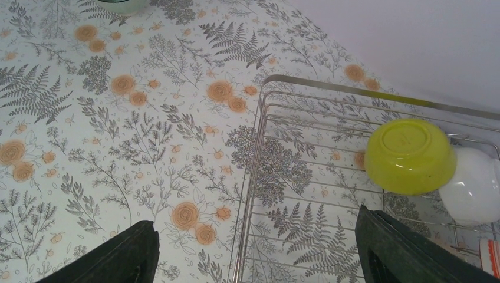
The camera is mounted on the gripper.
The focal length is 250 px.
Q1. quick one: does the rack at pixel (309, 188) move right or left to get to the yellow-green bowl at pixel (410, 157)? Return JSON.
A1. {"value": "right"}

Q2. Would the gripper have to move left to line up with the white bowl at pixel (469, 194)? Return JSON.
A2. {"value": false}

